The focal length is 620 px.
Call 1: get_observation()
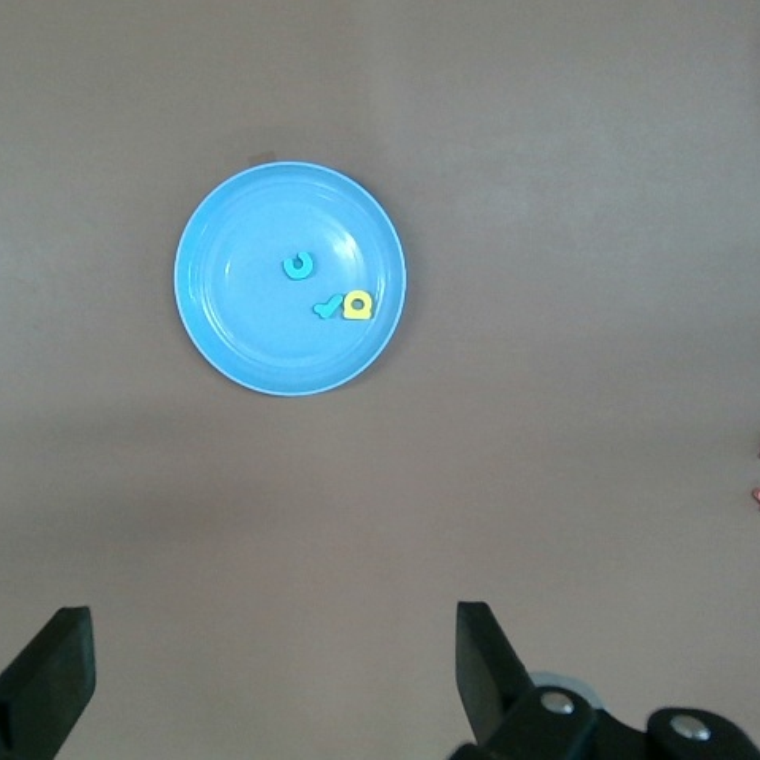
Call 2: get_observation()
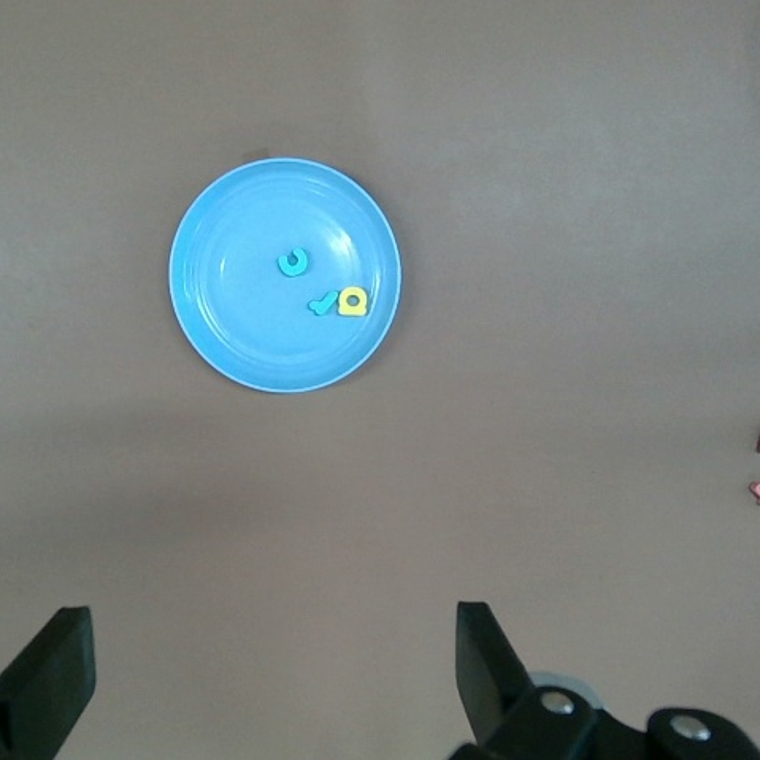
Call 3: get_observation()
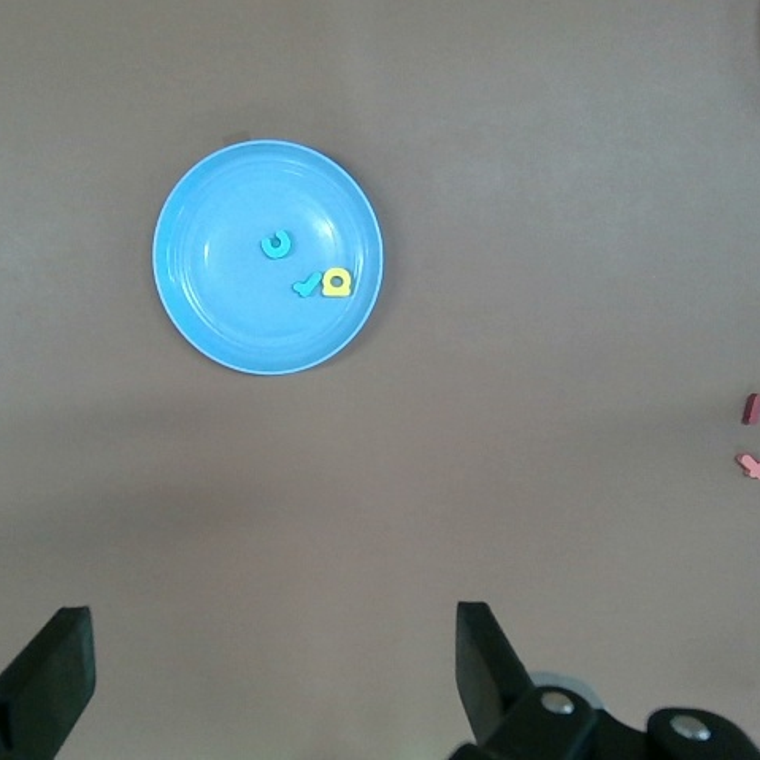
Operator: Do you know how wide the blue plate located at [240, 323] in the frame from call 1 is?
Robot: 199mm.
